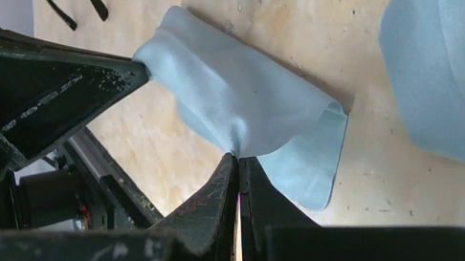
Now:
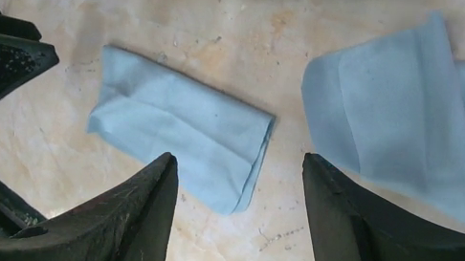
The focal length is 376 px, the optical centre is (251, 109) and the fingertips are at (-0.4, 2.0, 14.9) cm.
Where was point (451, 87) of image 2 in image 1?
out of view
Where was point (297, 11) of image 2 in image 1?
out of view
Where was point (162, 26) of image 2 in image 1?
out of view
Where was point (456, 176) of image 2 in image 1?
out of view
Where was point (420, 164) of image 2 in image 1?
out of view
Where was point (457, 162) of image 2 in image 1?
out of view
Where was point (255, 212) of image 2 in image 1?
[337, 212]
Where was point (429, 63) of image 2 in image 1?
out of view
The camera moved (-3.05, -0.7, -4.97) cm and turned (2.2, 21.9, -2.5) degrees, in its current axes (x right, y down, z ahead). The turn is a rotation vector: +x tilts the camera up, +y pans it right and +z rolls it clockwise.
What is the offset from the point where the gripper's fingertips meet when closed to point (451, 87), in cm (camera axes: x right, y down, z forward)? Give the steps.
Match in image 1: out of view, so can't triangulate
Depth by eye ≈ 14.8 cm
Right of the camera = (x - centre x) * depth / focal length = (451 - 251) * 14.8 / 376 = 7.9 cm
Down from the camera = (y - centre y) * depth / focal length = (87 - 109) * 14.8 / 376 = -0.9 cm
Offset = (right, down, depth) - fingertips = (7.9, -0.9, 14.8) - (-0.4, 2.0, 14.9) = (8.3, -2.9, -0.1) cm
Between the fingers? no
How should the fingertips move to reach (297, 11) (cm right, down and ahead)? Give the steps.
Match in image 1: out of view, so can't triangulate
Depth by eye ≈ 19.5 cm
Right of the camera = (x - centre x) * depth / focal length = (297 - 251) * 19.5 / 376 = 2.4 cm
Down from the camera = (y - centre y) * depth / focal length = (11 - 109) * 19.5 / 376 = -5.1 cm
Offset = (right, down, depth) - fingertips = (2.4, -5.1, 19.5) - (-0.4, 2.0, 14.9) = (2.8, -7.1, 4.6) cm
Between the fingers? no
